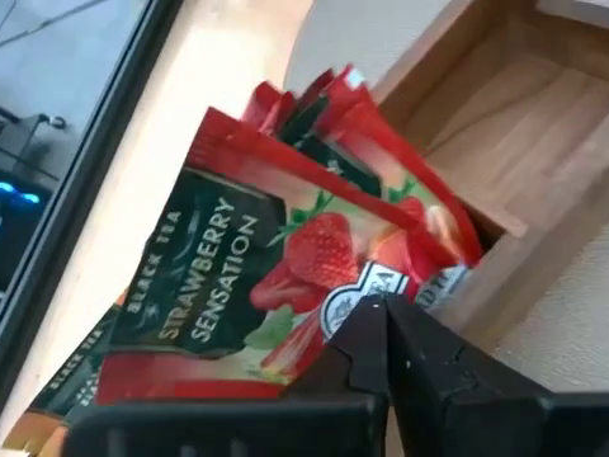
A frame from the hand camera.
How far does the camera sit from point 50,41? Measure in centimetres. 296.9 cm.
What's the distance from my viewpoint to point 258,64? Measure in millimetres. 272 mm.
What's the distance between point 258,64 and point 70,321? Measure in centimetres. 20.2 cm.
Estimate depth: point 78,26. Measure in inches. 111.5 in.
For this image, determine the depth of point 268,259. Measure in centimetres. 10.2 cm.
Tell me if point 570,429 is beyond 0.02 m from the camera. Yep.
